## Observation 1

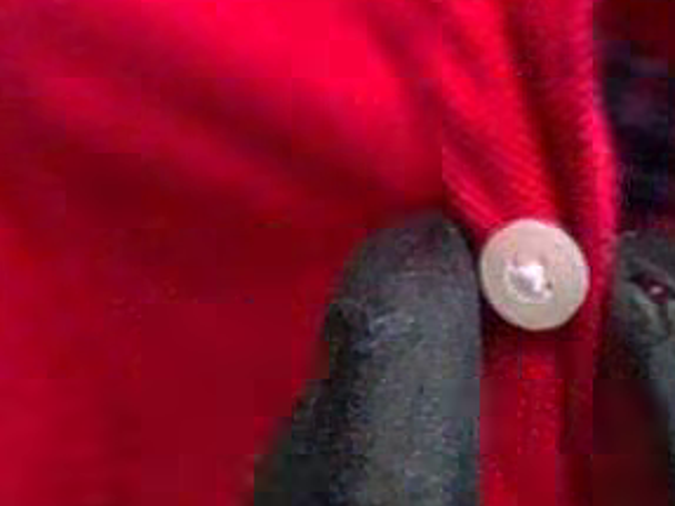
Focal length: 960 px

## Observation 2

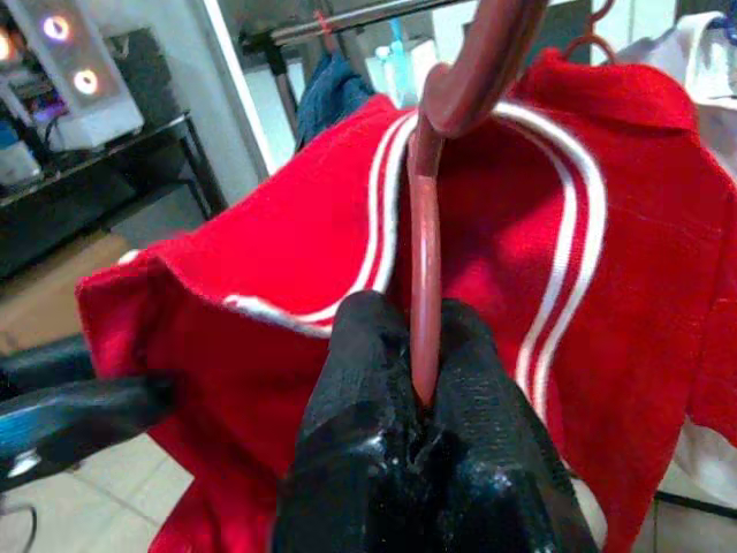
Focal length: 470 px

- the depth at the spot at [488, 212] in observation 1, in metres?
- Roughly 0.086 m from the viewpoint.
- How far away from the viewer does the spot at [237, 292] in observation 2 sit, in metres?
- It's roughly 0.107 m from the lens.
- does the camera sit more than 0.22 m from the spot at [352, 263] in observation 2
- No.
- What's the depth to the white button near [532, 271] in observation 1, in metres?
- It's roughly 0.080 m from the lens.
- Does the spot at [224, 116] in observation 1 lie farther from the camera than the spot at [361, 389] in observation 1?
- Yes.
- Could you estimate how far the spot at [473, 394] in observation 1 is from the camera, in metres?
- It's roughly 0.069 m from the lens.
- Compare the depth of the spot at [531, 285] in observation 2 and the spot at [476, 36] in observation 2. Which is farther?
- I think the spot at [531, 285] in observation 2.
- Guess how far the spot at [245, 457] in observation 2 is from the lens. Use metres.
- The depth is 0.183 m.
